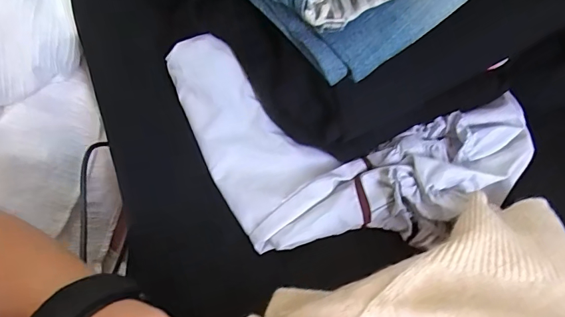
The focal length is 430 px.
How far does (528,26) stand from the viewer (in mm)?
255

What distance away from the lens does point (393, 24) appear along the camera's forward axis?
24.6 cm

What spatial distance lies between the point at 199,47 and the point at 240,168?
4.08 inches

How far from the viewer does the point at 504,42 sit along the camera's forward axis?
25.6 centimetres

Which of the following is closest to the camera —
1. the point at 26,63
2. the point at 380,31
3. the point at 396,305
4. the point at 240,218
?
the point at 396,305

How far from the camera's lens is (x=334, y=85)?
258 millimetres

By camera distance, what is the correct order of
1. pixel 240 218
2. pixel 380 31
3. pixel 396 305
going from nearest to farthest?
1. pixel 396 305
2. pixel 380 31
3. pixel 240 218

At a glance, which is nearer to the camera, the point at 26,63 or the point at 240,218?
the point at 240,218

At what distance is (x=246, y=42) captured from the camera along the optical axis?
0.309 m

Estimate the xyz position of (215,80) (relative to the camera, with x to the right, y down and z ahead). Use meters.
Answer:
(-0.049, -0.057, 0.311)

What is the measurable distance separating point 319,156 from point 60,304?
17.3 centimetres

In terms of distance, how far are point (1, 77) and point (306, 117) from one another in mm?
364

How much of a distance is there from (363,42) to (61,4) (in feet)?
1.137

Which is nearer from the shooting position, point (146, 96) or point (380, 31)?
point (380, 31)

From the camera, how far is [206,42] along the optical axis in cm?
32.3

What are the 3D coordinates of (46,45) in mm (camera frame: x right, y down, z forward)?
(-248, -119, 448)

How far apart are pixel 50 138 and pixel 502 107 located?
0.449m

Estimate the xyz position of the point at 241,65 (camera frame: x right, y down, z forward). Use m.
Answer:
(-0.030, -0.068, 0.313)

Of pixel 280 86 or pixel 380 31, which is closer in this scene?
pixel 380 31

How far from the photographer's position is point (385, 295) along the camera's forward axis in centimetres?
21.0

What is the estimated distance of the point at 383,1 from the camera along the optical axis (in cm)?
24.8

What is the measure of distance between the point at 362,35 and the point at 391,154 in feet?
0.258

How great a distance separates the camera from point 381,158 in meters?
0.278
